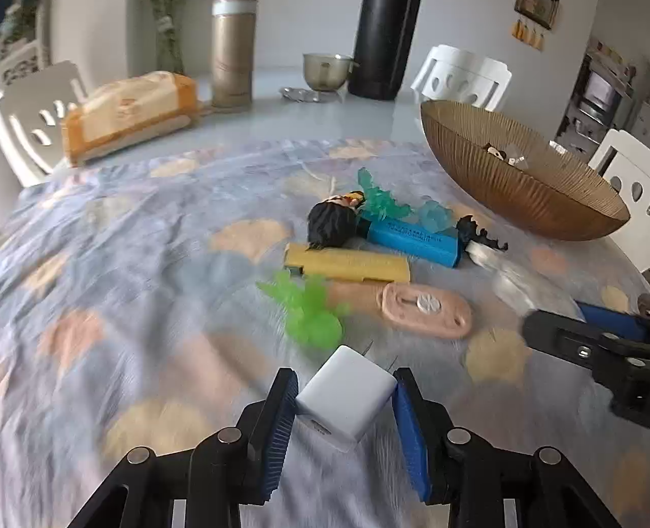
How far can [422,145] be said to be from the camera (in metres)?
0.391

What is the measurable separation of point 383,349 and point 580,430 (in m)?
0.139

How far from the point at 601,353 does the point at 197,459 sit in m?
0.136

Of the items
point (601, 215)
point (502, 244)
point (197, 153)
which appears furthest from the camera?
point (197, 153)

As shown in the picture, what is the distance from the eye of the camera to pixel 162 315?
0.522ft

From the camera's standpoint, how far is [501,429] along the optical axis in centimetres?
12.6

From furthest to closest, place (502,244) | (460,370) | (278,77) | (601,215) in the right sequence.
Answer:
(278,77) > (502,244) > (601,215) > (460,370)

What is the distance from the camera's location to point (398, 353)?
6.22 inches

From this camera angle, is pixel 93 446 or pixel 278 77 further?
pixel 278 77

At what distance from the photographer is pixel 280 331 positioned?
16.1 cm

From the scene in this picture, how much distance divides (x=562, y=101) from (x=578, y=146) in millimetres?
2846

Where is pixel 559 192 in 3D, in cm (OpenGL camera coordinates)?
(17.2, 5.9, -18.1)

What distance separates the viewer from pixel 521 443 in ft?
0.391

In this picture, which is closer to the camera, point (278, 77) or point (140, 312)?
point (140, 312)

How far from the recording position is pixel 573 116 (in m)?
2.665

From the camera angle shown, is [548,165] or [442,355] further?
[548,165]

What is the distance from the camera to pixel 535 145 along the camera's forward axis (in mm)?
343

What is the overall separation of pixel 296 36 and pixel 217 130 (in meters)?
0.704

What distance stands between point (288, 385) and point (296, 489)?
5.0 centimetres

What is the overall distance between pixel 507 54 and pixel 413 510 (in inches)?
59.42

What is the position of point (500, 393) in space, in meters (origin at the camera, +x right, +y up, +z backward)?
(0.097, -0.070, -0.142)

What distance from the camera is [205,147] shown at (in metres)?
0.326

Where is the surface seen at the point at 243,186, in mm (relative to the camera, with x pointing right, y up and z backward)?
(-72, 70, -265)
